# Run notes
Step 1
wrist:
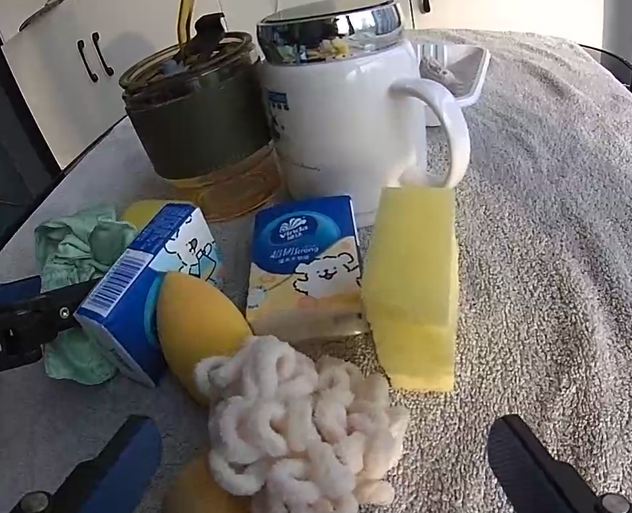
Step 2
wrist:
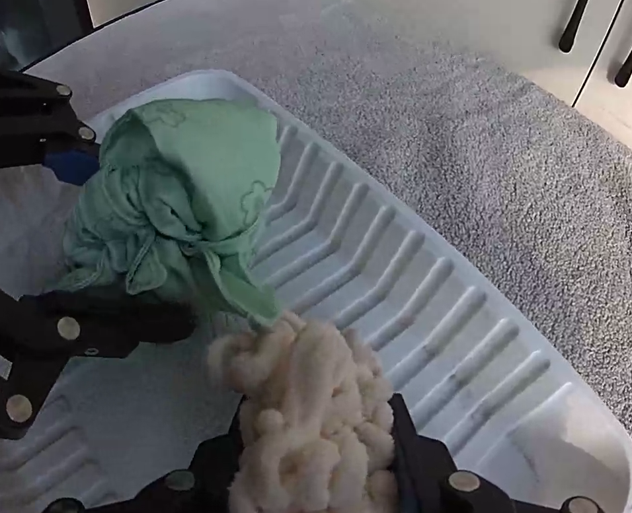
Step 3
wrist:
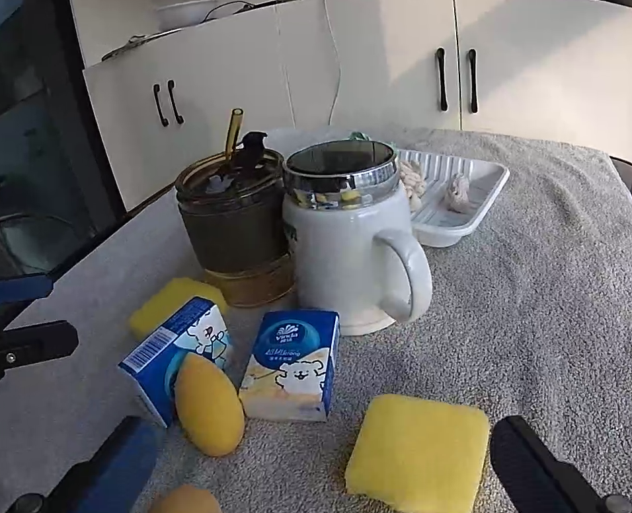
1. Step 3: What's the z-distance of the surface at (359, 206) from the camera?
0.239 meters.
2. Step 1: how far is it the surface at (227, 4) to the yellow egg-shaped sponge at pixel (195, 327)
0.813 meters.
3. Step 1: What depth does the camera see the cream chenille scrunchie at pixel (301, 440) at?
0.099 meters.
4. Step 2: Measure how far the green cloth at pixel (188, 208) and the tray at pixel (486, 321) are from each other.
0.100 meters.
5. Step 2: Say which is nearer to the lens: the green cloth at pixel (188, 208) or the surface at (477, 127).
The green cloth at pixel (188, 208).
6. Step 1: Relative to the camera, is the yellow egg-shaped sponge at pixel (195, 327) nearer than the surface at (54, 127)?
Yes.
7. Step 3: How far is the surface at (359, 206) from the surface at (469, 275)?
0.141 meters.
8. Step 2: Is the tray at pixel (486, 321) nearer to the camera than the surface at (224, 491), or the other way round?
The surface at (224, 491).
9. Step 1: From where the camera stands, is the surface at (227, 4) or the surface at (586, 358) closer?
The surface at (586, 358).
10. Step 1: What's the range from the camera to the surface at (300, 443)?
0.099 meters.
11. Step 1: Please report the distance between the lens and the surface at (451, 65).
0.408 meters.
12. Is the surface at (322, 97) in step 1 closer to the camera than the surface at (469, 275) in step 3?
Yes.
